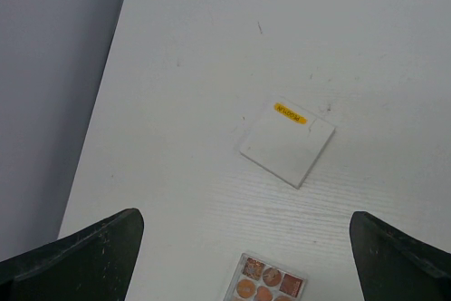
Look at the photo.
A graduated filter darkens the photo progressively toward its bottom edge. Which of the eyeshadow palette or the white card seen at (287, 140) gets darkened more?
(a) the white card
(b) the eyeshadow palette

(b) the eyeshadow palette

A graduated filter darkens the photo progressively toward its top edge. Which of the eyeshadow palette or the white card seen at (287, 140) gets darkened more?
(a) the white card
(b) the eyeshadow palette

(a) the white card

